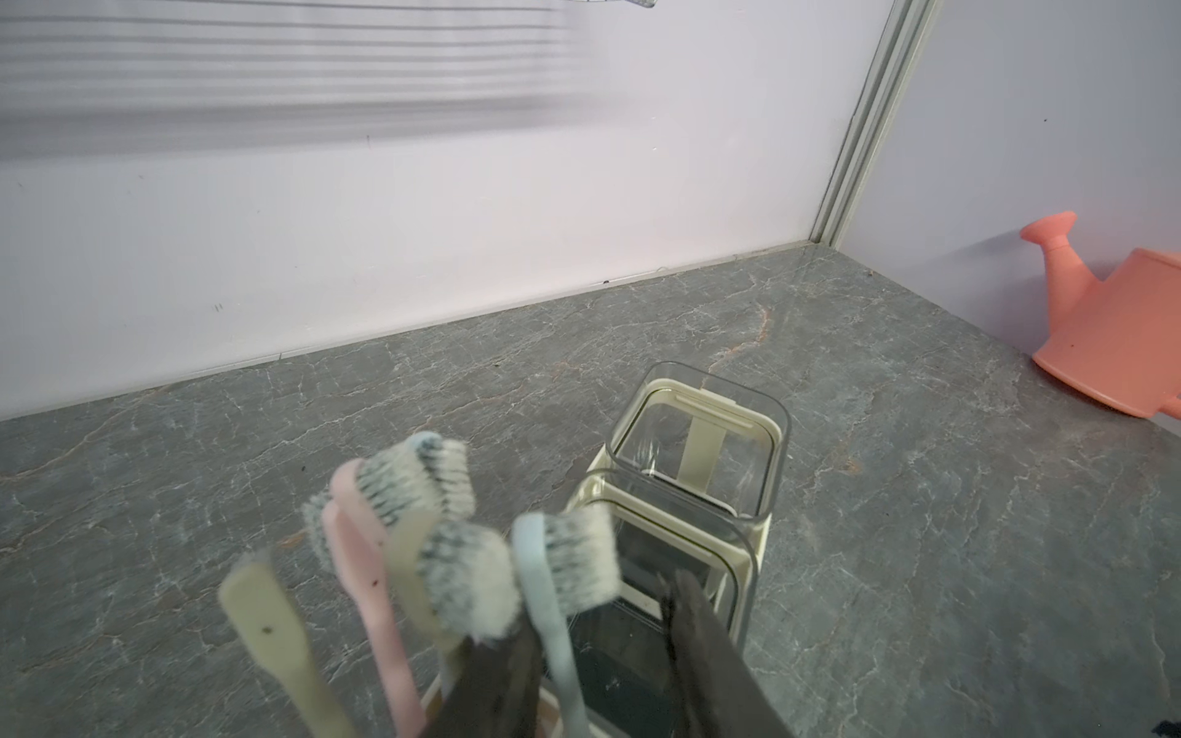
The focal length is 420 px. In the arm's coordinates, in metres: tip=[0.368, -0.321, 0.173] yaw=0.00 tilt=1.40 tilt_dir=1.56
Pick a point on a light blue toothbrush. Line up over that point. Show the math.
Light blue toothbrush: pixel (542, 595)
Spot straight below the gripper: (596, 598)
Error right in the image ≈ -0.010 m
Error up in the image ≈ -0.011 m
Image right, in the arm's axes = (cos(yaw), sin(yaw)) = (cos(0.00), sin(0.00)) = (1.000, 0.000)
Image up, in the arm's axes = (-sin(yaw), cos(yaw)) = (0.000, 1.000)
Move = error right · image right + error up · image up = -0.010 · (1.000, 0.000) + (-0.011) · (0.000, 1.000) = (-0.010, -0.011) m
Goal = tip + move = (0.368, -0.321) + (-0.010, -0.011) = (0.358, -0.332) m
Distance to move = √((-0.010)² + (-0.011)²) = 0.015 m
Lined up already (within 0.02 m)? 0.015 < 0.02, so yes
